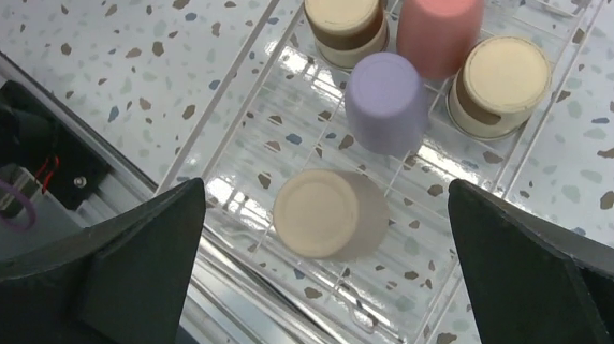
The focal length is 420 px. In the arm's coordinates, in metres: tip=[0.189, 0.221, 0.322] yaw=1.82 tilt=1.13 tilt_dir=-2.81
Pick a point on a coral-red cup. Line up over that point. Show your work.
Coral-red cup: at (441, 17)
Going straight down, the gripper lands at: (366, 217)
Offset right in the image ≈ 0.061 m
Offset up in the image ≈ 0.150 m
Image right, in the arm's axes = (cos(yaw), sin(yaw)) = (cos(1.82), sin(1.82)) = (-0.247, 0.969)
Image up, in the arm's axes = (-sin(yaw), cos(yaw)) = (-0.969, -0.247)
Move = offset right × image right + offset up × image up = 0.061 × (-0.247, 0.969) + 0.150 × (-0.969, -0.247) = (-0.160, 0.022) m
New position = tip + move = (0.189, 0.221) + (-0.160, 0.022) = (0.029, 0.243) m
Length of the move = √((-0.160)² + 0.022²) = 0.162 m
Lined up before moving (within 0.02 m)? 0.162 ≥ 0.02, so no
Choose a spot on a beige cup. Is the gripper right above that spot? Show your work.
Beige cup: at (332, 213)
Going straight down, the gripper lands at: (366, 217)
Offset right in the image ≈ -0.021 m
Offset up in the image ≈ 0.001 m
Image right, in the arm's axes = (cos(yaw), sin(yaw)) = (cos(1.82), sin(1.82)) = (-0.247, 0.969)
Image up, in the arm's axes = (-sin(yaw), cos(yaw)) = (-0.969, -0.247)
Move = offset right × image right + offset up × image up = -0.021 × (-0.247, 0.969) + 0.001 × (-0.969, -0.247) = (0.004, -0.021) m
New position = tip + move = (0.189, 0.221) + (0.004, -0.021) = (0.193, 0.200) m
Length of the move = √(0.004² + (-0.021)²) = 0.021 m
Lined up (within 0.02 m)? 0.021 ≥ 0.02, so no
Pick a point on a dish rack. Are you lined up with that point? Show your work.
Dish rack: at (367, 314)
Going straight down, the gripper lands at: (366, 217)
Offset right in the image ≈ -0.015 m
Offset up in the image ≈ -0.089 m
Image right, in the arm's axes = (cos(yaw), sin(yaw)) = (cos(1.82), sin(1.82)) = (-0.247, 0.969)
Image up, in the arm's axes = (-sin(yaw), cos(yaw)) = (-0.969, -0.247)
Move = offset right × image right + offset up × image up = -0.015 × (-0.247, 0.969) + (-0.089) × (-0.969, -0.247) = (0.090, 0.007) m
New position = tip + move = (0.189, 0.221) + (0.090, 0.007) = (0.279, 0.228) m
Length of the move = √(0.090² + 0.007²) = 0.090 m
Lined up (within 0.02 m)? 0.090 ≥ 0.02, so no
